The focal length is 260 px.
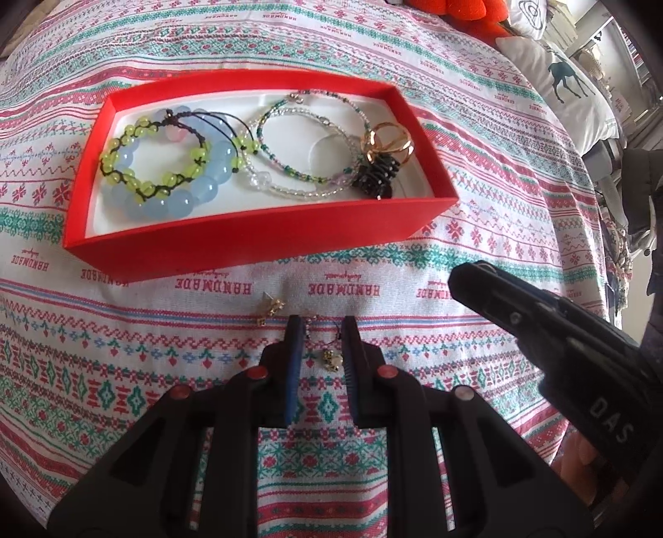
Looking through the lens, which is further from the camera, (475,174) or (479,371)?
(475,174)

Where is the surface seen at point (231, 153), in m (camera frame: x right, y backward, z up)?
(-0.041, -0.104, 0.049)

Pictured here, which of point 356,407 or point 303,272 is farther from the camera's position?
point 303,272

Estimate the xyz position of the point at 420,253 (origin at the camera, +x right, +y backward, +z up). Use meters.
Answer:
(0.066, -0.159, 0.005)

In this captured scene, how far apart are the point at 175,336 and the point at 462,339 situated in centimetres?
18.6

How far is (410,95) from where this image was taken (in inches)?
8.48

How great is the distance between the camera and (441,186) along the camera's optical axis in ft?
0.394

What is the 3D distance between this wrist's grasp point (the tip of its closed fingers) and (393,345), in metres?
0.046

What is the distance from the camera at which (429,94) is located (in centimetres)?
23.2

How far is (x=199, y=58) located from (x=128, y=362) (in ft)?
0.770

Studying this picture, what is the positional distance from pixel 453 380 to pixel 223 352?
142 millimetres

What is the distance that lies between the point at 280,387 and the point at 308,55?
0.246m

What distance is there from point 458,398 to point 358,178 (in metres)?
0.102

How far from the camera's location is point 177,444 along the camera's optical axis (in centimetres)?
4.5

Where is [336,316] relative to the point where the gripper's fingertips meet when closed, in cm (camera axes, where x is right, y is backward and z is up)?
(0.9, -0.4, 0.5)

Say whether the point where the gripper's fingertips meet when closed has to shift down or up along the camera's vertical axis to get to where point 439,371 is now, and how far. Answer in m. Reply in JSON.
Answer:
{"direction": "down", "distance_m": 0.036}

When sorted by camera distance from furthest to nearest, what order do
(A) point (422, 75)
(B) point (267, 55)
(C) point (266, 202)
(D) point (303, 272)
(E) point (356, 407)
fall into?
(A) point (422, 75)
(B) point (267, 55)
(D) point (303, 272)
(C) point (266, 202)
(E) point (356, 407)

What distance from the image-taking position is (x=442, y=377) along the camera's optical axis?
0.137 metres

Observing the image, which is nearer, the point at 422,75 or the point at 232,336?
the point at 232,336

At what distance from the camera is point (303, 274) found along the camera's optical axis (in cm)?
13.4

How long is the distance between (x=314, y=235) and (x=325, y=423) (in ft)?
0.315

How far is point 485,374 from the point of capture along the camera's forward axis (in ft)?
0.500

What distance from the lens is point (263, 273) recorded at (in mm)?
130

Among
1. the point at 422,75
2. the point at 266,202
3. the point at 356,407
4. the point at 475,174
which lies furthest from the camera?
the point at 422,75

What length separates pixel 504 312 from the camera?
8.0cm

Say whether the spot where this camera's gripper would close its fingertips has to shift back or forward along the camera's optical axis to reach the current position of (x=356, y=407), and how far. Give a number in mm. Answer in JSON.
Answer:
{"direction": "back", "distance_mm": 63}

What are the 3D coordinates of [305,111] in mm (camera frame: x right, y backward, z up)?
(-9, -127, 85)
